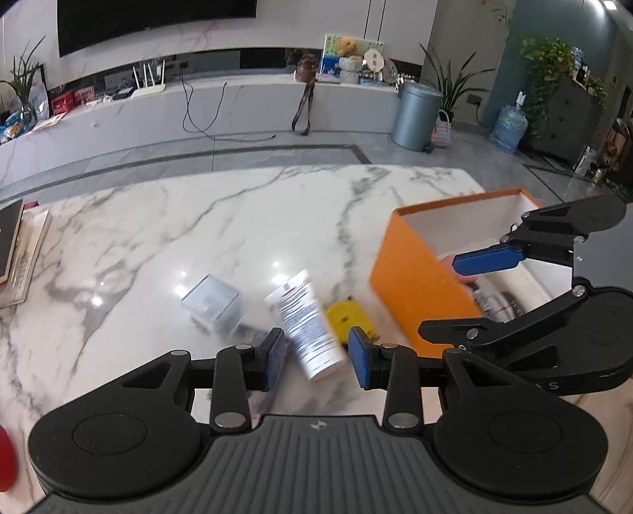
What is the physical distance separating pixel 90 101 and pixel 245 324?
6.258ft

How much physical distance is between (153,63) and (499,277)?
1892mm

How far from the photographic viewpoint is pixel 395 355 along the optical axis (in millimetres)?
98

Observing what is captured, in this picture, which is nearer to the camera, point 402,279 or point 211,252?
point 402,279

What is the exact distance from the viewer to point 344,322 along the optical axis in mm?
307

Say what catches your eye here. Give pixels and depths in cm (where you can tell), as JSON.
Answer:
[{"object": "clear plastic box", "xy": [214, 303]}, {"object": "pink bottle", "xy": [447, 259]}, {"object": "white tube", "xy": [305, 324], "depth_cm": 28.9}, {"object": "yellow tape measure", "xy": [348, 316], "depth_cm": 31.2}, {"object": "orange box", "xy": [419, 269], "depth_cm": 27.2}]

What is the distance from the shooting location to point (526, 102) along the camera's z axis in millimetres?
1855

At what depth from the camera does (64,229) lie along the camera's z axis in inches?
14.62

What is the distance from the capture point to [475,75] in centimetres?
177.5

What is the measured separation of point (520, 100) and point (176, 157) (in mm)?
2661

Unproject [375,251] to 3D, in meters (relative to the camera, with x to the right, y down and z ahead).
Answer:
(0.082, -0.017, 0.414)

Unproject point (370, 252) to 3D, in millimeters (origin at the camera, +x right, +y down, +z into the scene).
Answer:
(74, -16, 413)

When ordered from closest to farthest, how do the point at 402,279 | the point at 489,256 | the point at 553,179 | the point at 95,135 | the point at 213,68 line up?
the point at 489,256 → the point at 402,279 → the point at 95,135 → the point at 213,68 → the point at 553,179

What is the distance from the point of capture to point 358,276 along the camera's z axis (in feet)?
1.243

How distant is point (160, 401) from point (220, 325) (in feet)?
0.724

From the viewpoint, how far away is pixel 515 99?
1.933 meters

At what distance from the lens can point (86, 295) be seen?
30.0cm

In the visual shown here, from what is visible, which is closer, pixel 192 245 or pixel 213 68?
pixel 192 245
